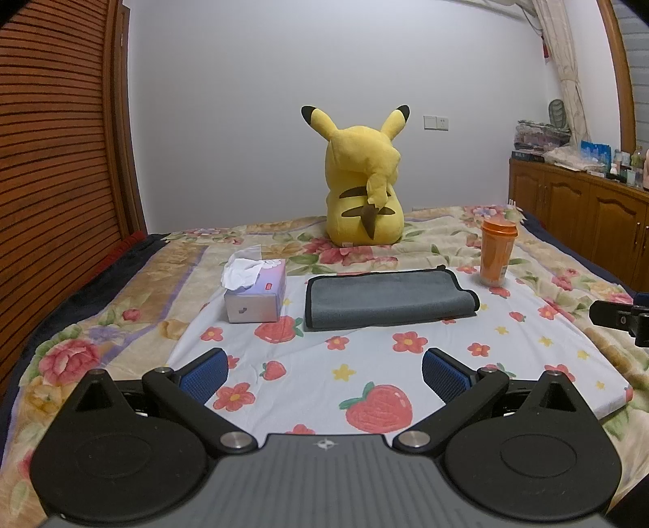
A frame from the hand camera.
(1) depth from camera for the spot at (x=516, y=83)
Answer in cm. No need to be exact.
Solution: 142 cm
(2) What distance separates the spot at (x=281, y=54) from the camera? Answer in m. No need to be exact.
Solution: 1.36 m
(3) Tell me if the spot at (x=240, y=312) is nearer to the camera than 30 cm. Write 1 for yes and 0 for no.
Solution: 0
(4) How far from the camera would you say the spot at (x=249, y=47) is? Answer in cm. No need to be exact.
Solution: 132 cm
